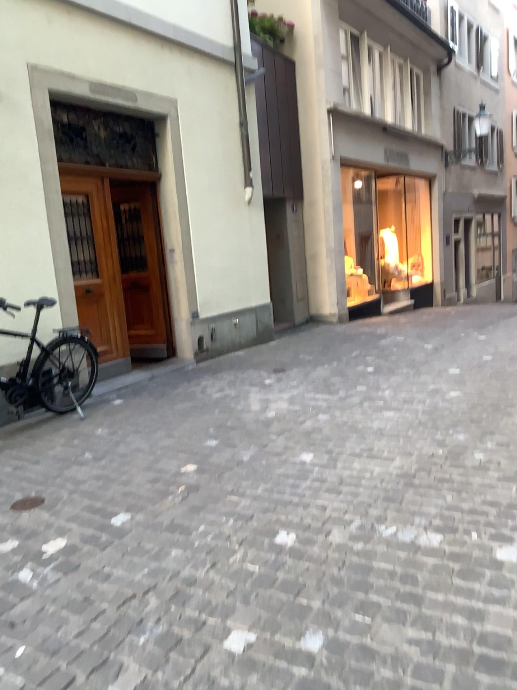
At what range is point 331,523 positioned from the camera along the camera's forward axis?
275 cm

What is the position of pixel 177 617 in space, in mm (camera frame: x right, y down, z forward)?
(-299, 1050, 2152)

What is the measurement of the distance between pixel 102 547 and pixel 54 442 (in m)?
1.73

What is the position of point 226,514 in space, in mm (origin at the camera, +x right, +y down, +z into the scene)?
(-161, 916, 2961)

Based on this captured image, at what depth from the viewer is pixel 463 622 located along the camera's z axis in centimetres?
195

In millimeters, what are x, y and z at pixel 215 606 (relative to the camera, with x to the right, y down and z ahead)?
(-160, 1028, 2191)

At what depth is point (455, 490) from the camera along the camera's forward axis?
9.63ft

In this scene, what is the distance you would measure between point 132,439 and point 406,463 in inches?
78.4

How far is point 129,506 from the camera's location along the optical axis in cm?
314

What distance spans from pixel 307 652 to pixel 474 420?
8.38 ft

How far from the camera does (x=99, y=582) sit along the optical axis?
2445 mm

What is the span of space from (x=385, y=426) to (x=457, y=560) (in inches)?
73.1

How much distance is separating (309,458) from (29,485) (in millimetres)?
1743

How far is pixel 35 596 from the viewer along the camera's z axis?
2393 millimetres

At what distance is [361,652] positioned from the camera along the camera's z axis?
1861 millimetres

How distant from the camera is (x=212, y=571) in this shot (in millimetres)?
2441

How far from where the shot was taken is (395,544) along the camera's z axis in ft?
8.16
